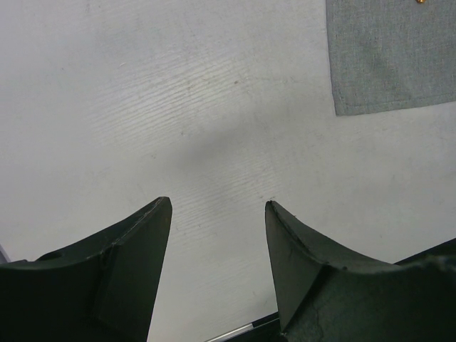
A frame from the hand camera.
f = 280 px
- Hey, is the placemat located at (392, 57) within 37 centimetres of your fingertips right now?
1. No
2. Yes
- 2
